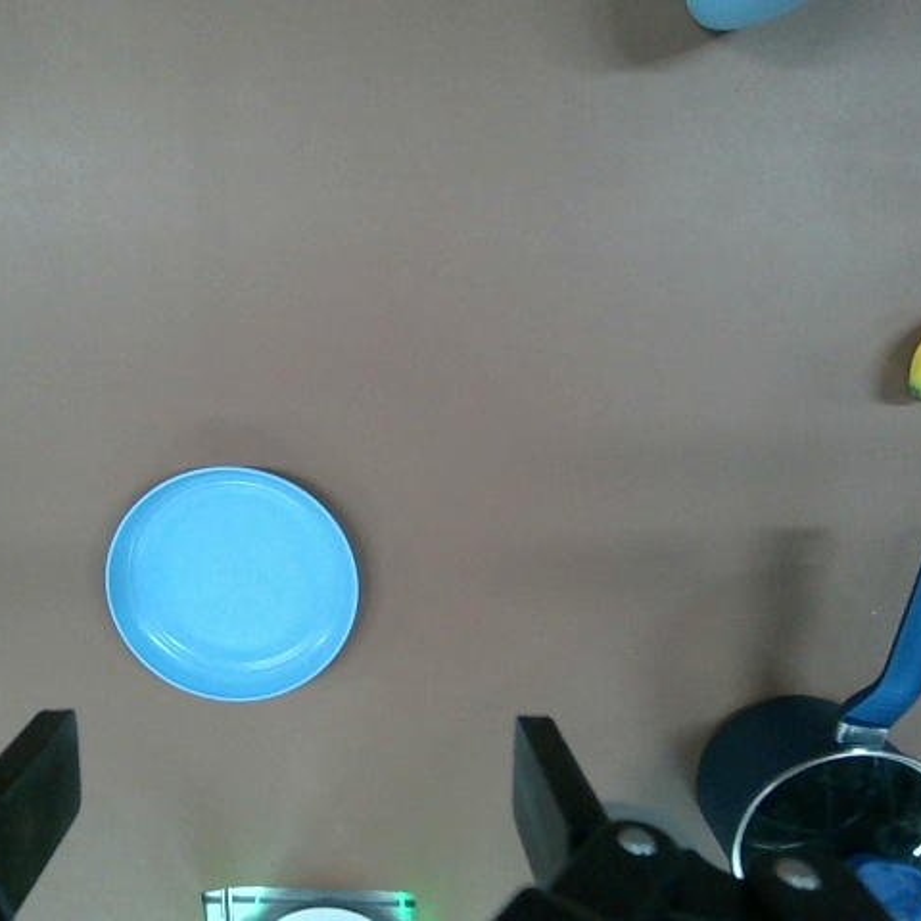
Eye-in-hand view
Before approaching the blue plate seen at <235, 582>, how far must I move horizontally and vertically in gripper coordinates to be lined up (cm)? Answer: left 8.0 centimetres, down 8.7 centimetres
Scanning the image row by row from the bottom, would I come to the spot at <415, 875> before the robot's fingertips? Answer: yes
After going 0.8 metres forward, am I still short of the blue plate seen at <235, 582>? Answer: no
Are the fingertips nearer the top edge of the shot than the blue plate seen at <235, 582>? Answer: no
